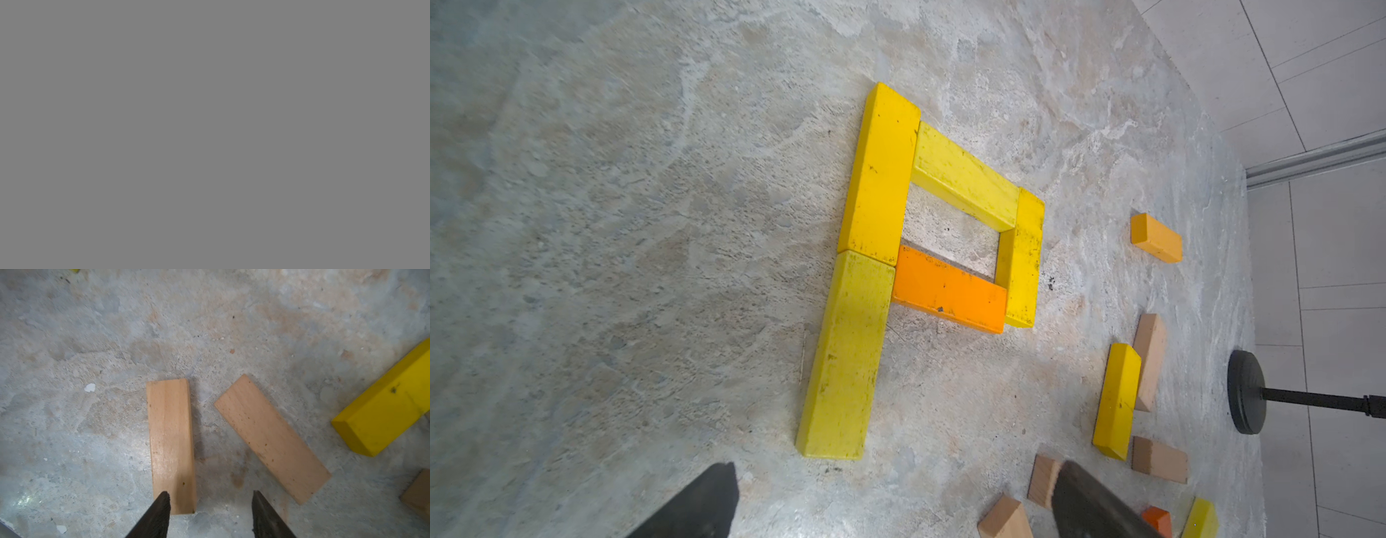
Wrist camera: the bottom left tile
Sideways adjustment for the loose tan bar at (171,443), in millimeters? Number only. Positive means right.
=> -27
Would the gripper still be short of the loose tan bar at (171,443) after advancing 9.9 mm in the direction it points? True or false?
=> True
